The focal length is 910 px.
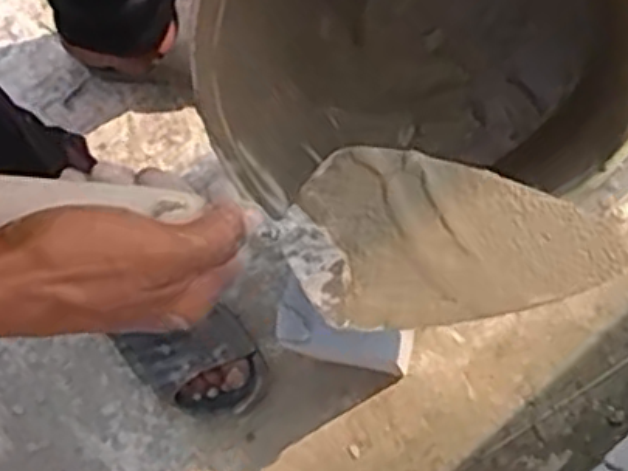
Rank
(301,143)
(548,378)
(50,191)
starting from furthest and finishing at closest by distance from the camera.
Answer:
(548,378)
(301,143)
(50,191)

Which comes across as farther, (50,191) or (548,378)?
(548,378)

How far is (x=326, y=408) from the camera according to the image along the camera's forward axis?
0.930 m

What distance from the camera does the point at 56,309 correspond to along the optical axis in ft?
1.213

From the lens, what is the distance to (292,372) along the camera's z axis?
3.099 ft

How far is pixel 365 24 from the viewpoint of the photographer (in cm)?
66.6

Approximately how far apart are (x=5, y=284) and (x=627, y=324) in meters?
0.695

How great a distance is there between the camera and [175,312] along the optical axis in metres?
0.392

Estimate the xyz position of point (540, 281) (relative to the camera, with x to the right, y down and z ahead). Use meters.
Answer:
(0.108, 0.022, 0.428)

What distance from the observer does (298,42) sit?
67.7 centimetres

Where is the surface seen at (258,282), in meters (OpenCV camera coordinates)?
(-0.058, 0.051, 0.967)

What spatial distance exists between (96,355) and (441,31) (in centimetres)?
52.9

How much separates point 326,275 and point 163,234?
0.110m

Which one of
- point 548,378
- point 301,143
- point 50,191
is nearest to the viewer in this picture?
point 50,191

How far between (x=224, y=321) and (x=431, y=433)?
0.777ft

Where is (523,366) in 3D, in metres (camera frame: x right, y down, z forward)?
(0.210, 0.132, 0.899)

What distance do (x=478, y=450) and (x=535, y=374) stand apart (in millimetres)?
95

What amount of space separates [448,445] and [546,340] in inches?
5.68

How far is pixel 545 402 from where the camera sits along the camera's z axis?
89.1cm

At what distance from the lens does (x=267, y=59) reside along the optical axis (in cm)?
64.2

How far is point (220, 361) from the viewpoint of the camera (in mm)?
900

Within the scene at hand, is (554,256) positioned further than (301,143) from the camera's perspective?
No

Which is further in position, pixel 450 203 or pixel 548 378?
pixel 548 378
